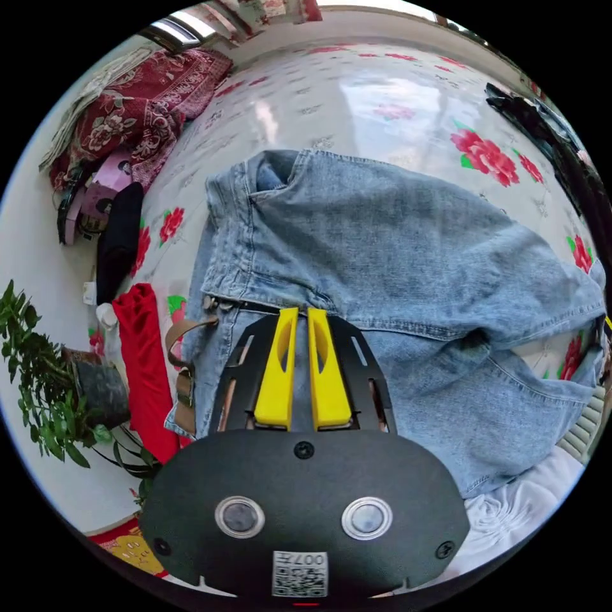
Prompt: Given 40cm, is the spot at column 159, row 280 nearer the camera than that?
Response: Yes

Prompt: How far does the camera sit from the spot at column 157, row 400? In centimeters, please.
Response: I'd estimate 21.6cm.

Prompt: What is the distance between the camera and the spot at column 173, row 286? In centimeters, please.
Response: The depth is 23.0cm.

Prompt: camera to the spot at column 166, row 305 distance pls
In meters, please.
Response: Maybe 0.234m.

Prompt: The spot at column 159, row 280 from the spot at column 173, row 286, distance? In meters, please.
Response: Roughly 0.052m.

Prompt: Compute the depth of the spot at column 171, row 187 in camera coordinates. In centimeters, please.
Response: I'd say 27.2cm.

